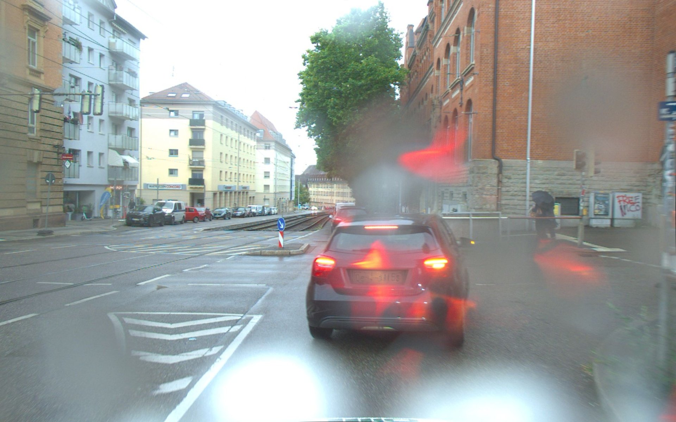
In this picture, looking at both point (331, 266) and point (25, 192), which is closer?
point (331, 266)

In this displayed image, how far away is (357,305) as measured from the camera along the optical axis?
5874 millimetres

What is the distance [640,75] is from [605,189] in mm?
5124

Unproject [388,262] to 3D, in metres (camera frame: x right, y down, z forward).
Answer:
(0.46, 0.54, 5.85)

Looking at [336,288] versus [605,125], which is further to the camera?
[605,125]

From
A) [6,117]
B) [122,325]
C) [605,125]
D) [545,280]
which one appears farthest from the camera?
[6,117]

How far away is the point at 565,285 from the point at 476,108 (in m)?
16.2

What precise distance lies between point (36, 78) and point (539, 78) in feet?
88.6

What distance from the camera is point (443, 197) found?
115 feet

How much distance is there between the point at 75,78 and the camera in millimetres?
42974

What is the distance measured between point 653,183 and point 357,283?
2328 cm

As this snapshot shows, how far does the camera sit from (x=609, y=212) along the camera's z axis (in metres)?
24.7

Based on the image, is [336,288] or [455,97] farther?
[455,97]

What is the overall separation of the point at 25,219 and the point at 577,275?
1148 inches

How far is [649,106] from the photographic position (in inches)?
989

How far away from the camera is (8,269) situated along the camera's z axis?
13627 millimetres

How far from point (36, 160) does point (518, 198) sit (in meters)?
26.0

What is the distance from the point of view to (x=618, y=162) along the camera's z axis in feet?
82.5

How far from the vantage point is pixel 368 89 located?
174 ft

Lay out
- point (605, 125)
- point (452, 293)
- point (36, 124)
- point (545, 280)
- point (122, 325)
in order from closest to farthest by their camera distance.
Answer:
point (452, 293), point (122, 325), point (545, 280), point (605, 125), point (36, 124)

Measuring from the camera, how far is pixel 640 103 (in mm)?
25110

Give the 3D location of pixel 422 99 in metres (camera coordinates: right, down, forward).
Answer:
(7.60, -9.94, 54.90)

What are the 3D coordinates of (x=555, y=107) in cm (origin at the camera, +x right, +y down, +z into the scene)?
(939, -422, 2518)
